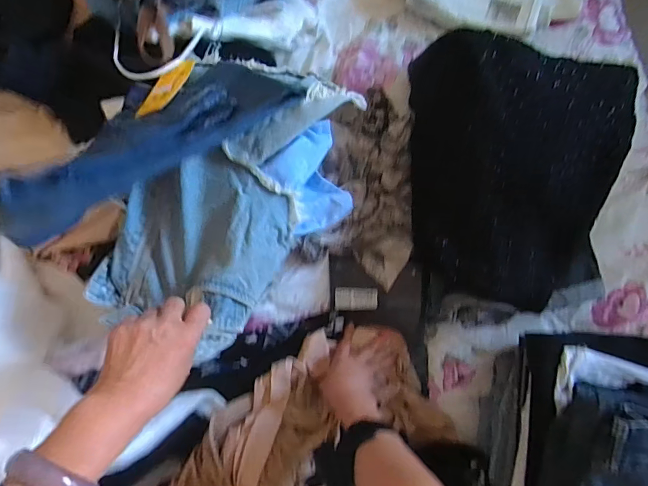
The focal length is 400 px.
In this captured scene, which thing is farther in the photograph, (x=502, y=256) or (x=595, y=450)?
(x=502, y=256)

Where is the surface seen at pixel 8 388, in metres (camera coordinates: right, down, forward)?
(-0.380, 0.175, 0.513)

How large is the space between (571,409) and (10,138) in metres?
0.86

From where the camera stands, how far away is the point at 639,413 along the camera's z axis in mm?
419

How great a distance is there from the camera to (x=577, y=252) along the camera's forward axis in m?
0.58

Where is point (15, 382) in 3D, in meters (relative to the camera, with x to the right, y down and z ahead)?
(-0.376, 0.171, 0.520)

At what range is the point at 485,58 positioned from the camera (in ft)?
1.75

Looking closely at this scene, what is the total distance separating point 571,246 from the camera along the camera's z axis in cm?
56.5

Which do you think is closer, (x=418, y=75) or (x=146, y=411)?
(x=146, y=411)

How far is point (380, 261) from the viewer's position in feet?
2.04

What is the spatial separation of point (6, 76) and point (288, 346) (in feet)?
1.94

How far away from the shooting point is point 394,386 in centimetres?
62.8

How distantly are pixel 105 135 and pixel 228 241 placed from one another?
0.674ft

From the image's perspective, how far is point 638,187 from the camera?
2.156ft

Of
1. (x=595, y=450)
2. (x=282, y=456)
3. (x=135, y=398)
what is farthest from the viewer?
(x=282, y=456)

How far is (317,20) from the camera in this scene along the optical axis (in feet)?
2.27

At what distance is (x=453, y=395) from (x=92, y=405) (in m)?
0.51

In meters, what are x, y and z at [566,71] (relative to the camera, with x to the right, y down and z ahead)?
(0.339, -0.239, 0.536)

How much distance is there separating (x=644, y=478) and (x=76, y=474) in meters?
0.55

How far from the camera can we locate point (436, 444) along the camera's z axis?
60.2cm

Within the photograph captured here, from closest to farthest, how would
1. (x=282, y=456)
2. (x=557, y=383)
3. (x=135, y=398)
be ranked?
(x=135, y=398), (x=557, y=383), (x=282, y=456)

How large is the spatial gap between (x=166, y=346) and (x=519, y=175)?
0.48 meters

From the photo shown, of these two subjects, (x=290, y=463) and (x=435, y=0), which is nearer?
(x=290, y=463)
